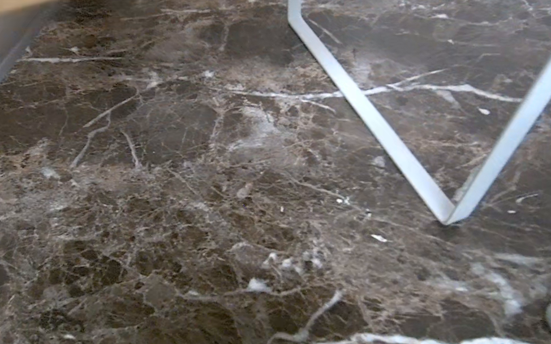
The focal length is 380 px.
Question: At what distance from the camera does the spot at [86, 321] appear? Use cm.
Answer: Approximately 17.5 cm.

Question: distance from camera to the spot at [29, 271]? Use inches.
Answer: Approximately 7.4 in.

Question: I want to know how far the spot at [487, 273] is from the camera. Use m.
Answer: Approximately 0.204 m.

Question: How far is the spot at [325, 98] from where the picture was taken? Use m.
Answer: Approximately 0.274 m.

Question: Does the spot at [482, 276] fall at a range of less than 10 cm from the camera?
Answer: No.

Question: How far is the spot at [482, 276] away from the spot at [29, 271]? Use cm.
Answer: Approximately 23.2 cm.

